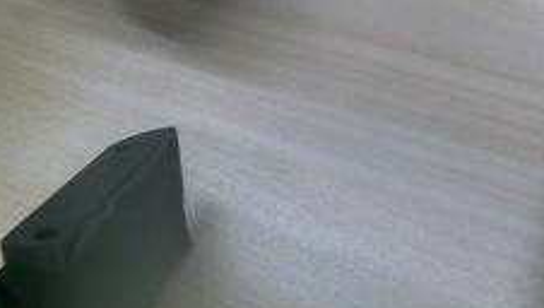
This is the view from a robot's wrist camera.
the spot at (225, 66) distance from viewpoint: 12 centimetres
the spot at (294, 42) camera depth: 13 centimetres
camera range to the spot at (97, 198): 7 centimetres
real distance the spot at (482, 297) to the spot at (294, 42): 7 centimetres
